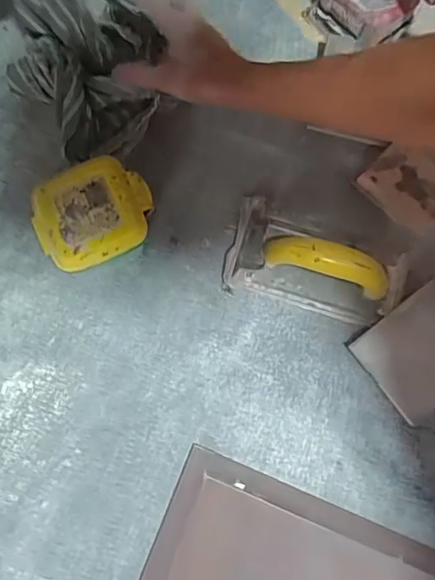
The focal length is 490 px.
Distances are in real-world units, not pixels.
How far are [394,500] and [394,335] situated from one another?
16.5 centimetres

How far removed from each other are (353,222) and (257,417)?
0.805 feet

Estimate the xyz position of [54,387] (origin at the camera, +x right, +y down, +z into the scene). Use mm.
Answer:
(-168, 100, 500)

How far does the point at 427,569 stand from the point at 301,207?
384 mm

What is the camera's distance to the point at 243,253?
520 mm

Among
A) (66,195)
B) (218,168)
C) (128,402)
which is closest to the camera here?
(66,195)

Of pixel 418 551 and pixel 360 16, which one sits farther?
pixel 360 16

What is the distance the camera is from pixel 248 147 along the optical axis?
582mm

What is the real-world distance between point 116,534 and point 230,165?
0.41m

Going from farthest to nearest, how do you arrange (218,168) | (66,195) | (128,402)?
(218,168) > (128,402) > (66,195)

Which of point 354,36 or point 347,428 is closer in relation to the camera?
point 347,428

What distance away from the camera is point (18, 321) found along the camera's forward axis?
20.17 inches

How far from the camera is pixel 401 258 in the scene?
56.5cm

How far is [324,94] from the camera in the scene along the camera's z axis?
1.401ft

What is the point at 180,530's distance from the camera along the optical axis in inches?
19.09

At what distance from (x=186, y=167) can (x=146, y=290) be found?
0.16 metres

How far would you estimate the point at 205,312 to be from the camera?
0.53m

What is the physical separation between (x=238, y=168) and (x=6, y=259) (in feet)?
0.94

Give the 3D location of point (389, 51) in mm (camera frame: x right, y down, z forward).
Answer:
(136, -189, 391)

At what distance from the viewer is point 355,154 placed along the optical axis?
1.866ft

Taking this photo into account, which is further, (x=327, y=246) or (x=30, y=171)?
(x=30, y=171)

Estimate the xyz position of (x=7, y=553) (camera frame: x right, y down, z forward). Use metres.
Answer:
(-0.200, 0.250, 0.465)

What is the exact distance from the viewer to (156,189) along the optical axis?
56.6 cm
